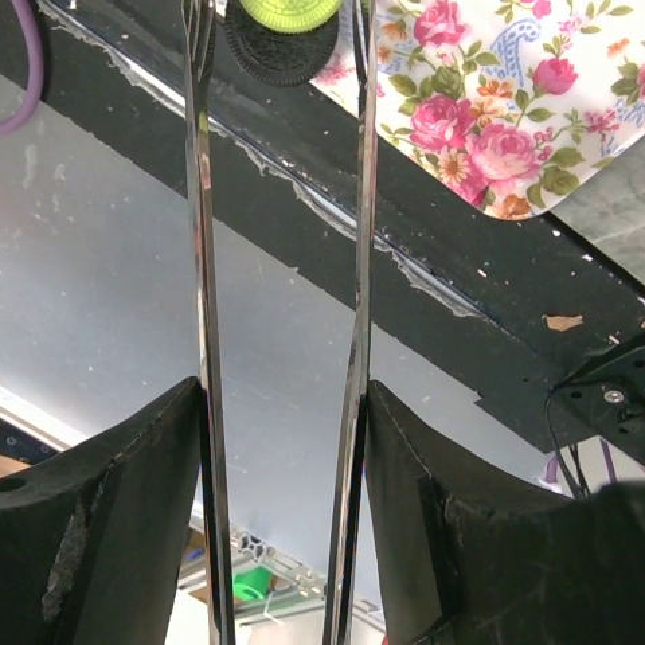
the floral tray located at (511, 97) from gripper fingertips - 0.161m
